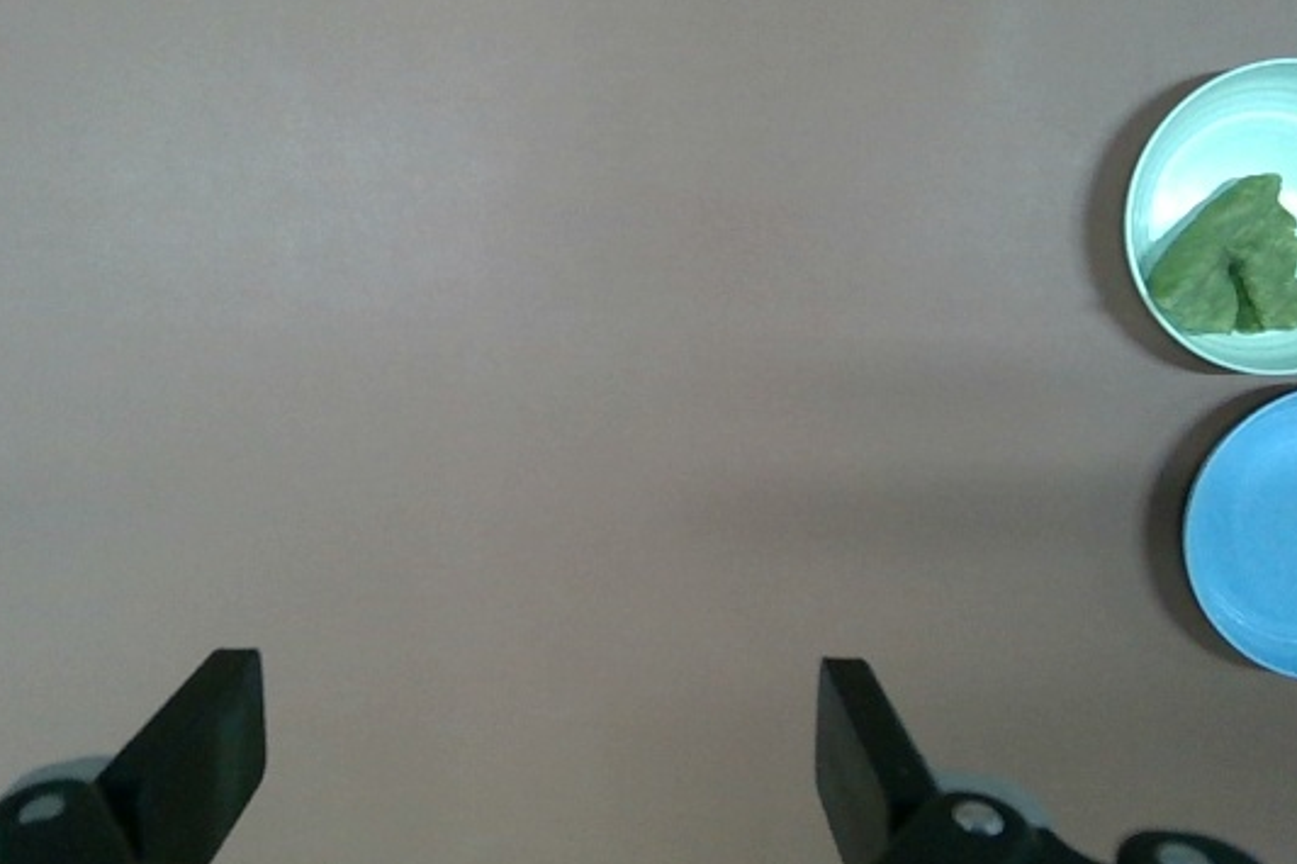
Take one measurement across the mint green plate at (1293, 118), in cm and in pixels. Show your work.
Physical span: about 19.3 cm
Edge pixels: (1248, 66), (1248, 371)
Apparent span = 371 - 66 = 305 px
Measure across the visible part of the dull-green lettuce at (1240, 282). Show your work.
Physical span: about 8.9 cm
Edge pixels: (1201, 210), (1266, 330)
Apparent span = sqrt((1266 - 1201)^2 + (330 - 210)^2) = 136 px
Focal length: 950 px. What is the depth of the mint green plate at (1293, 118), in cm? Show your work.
Distance = focal length * physical span / apparent span = 950 * 19.3 / 305 = 60.1 cm
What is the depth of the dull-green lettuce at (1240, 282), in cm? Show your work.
Distance = focal length * physical span / apparent span = 950 * 8.9 / 136 = 62.2 cm
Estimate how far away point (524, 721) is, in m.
0.65
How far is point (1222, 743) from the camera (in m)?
0.64
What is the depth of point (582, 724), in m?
0.65
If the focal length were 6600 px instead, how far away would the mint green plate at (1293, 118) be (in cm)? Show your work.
Distance = focal length * physical span / apparent span = 6600 * 19.3 / 305 = 417.6 cm
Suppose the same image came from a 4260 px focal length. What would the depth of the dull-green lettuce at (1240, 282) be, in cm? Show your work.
Distance = focal length * physical span / apparent span = 4260 * 8.9 / 136 = 278.8 cm
